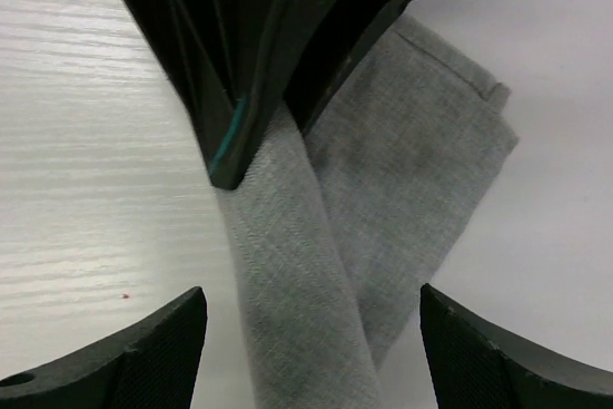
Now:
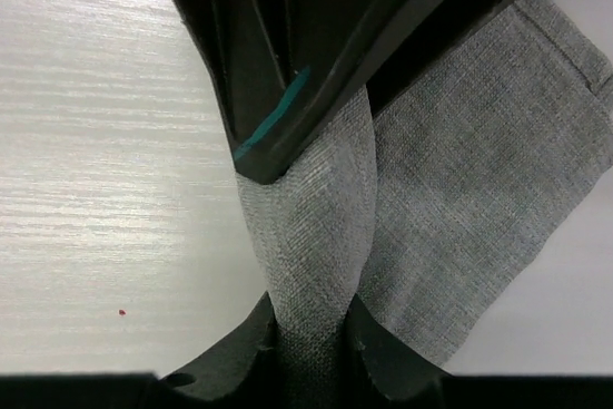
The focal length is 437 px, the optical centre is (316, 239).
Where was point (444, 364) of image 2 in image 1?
[406, 324]
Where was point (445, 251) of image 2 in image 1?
[392, 232]
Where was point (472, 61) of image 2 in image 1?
[387, 88]
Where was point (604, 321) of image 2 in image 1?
[532, 275]
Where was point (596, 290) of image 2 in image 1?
[520, 250]
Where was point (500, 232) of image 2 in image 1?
[432, 212]
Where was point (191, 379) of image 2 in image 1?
on the gripper
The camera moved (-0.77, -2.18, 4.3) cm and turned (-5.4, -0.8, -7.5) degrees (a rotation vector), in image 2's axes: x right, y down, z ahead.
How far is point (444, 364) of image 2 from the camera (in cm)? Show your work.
In image 1: (406, 324)
Lens distortion: small
Without the rotation = (406, 324) rotated by (5.4, 0.8, 7.5) degrees = (402, 293)
Shift in y = 293 − 364 = -71 px
Pixels from centre = 293 − 239 = 54 px
Depth = (focal length × move down − pixels from centre × move ahead) / shift = (437 × (-2.18) − 54 × 4.3) / (-71) = (-952.66 − 232.2) / (-71) = -1184.86 / (-71) = 16.7 cm
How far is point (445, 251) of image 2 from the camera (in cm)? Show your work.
In image 1: (392, 232)
Lens distortion: small
Without the rotation = (392, 232) rotated by (5.4, 0.8, 7.5) degrees = (402, 201)
Shift in y = 201 − 251 = -50 px
Pixels from centre = 201 − 239 = -38 px
Depth = (focal length × move down − pixels from centre × move ahead) / shift = (437 × (-2.18) − (-38) × 4.3) / (-50) = (-952.66 − (-163.4)) / (-50) = -789.26 / (-50) = 15.8 cm
